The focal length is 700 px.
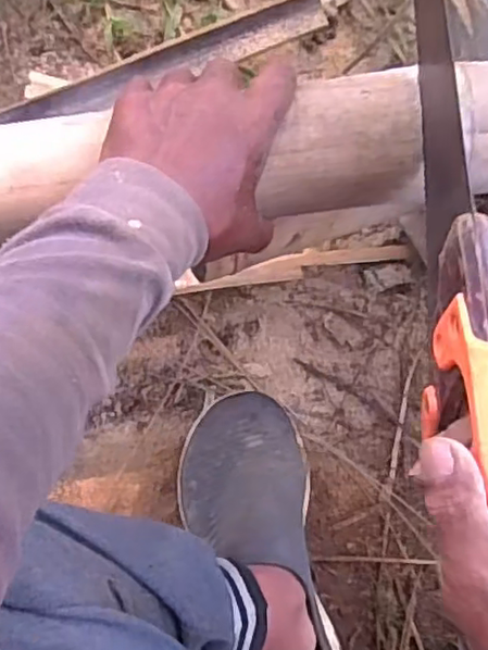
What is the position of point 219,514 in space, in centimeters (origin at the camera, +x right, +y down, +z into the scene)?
(-2.1, 15.5, 56.1)

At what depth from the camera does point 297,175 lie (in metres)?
0.429

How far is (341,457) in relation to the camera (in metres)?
0.625

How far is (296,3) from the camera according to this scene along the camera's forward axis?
0.652m

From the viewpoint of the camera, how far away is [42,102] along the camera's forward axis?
0.638 meters

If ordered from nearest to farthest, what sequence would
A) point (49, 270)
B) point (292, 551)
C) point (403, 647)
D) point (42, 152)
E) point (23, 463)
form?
point (23, 463) < point (49, 270) < point (42, 152) < point (292, 551) < point (403, 647)

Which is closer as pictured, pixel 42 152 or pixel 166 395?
pixel 42 152

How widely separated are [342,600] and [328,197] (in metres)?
0.365

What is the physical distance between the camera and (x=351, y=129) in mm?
424

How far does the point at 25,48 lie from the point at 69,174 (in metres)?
0.303

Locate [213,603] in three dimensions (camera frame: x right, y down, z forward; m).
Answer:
(-0.020, 0.184, 0.447)

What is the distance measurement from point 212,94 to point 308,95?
0.065 metres

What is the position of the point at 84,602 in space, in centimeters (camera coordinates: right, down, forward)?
(-8.0, 13.8, 33.5)

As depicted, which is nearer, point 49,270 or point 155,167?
point 49,270

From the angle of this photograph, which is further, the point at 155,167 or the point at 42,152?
the point at 42,152

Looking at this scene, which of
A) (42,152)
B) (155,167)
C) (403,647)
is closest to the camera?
(155,167)

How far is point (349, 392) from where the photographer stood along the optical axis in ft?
2.081

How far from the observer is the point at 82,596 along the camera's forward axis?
338 millimetres

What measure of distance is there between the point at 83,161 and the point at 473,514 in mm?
291

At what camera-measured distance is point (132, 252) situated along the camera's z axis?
1.081ft

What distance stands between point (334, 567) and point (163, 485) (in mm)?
170

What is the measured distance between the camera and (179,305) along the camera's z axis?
62.9 centimetres
